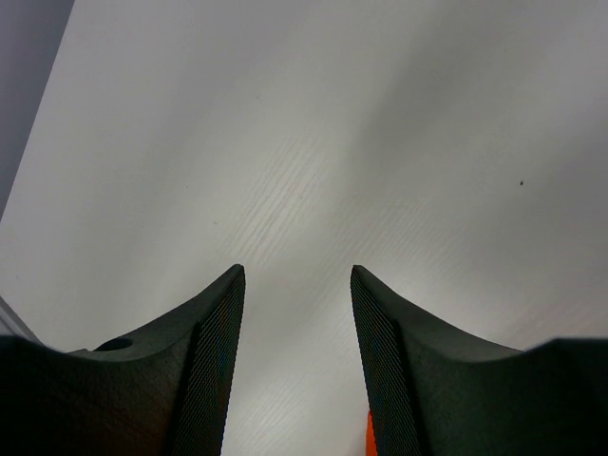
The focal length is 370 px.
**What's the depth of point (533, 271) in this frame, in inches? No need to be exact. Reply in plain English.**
Point (533, 271) is at a depth of 9 inches.

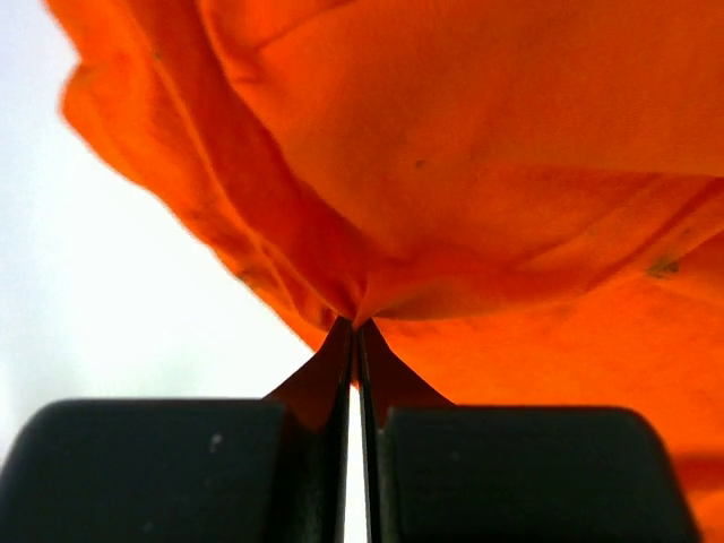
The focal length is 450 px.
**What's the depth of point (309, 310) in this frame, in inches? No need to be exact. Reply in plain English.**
Point (309, 310) is at a depth of 6 inches.

